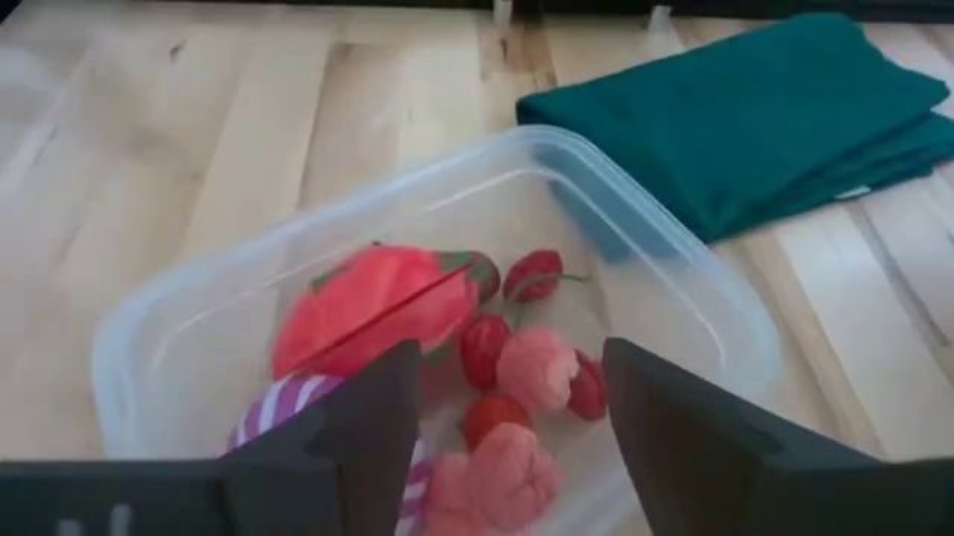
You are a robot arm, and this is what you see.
<question>Please compare the red strawberry located at (485, 335) and the tupperware located at (531, 192) and say which is nearer to the camera.</question>
<answer>the red strawberry</answer>
<question>How wide do my fingers need to spread to hold the red strawberry located at (485, 335)?</question>
<answer>13mm</answer>
<question>What's your best estimate of how long the red strawberry located at (485, 335) is?</question>
<answer>24mm</answer>
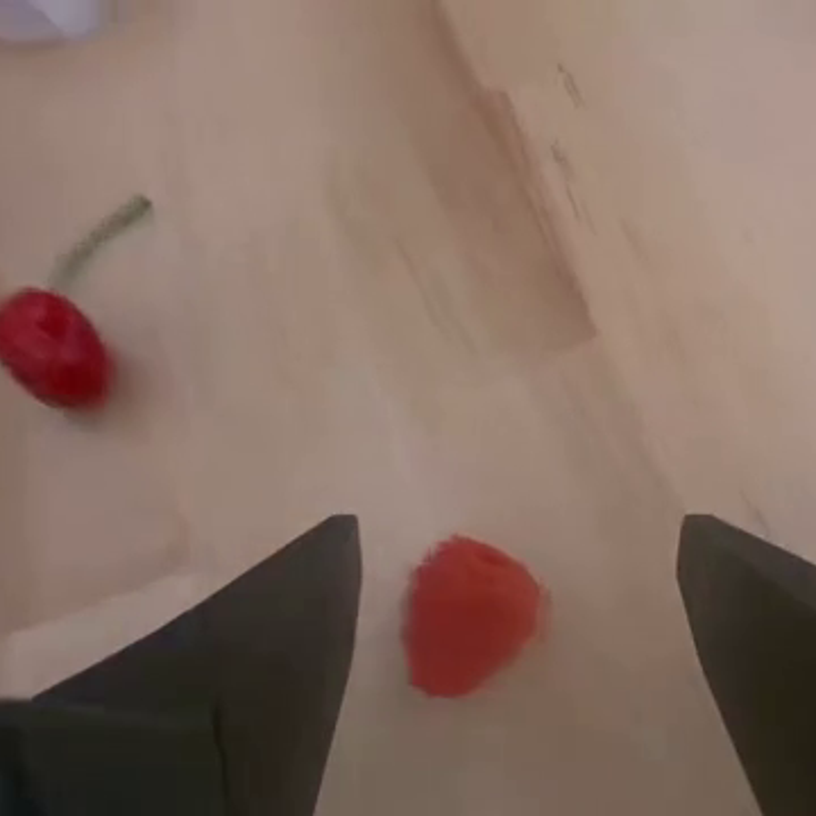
<question>How wide do my fingers need to spread to hold the red berry located at (46, 343)?</question>
<answer>18mm</answer>
<question>What's your best estimate of how long the red berry located at (46, 343) is?</question>
<answer>27mm</answer>
